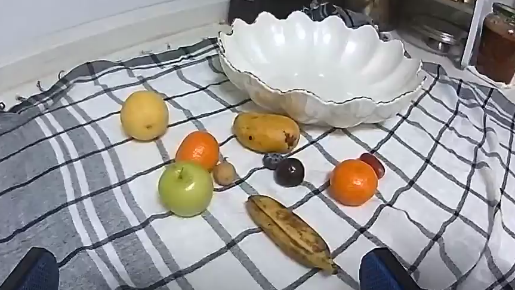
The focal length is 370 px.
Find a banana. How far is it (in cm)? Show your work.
Location: (284, 226)
Opposite edges: (279, 249), (304, 221)
Apparent size = sqrt((304 - 279)^2 + (249 - 221)^2) = 38 px
True size: about 3.0 cm
Distance = focal length * true size / apparent size = 370 * 3.0 / 38 = 29.2 cm
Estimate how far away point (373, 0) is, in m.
0.673
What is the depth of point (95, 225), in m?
0.323
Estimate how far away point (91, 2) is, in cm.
57.0
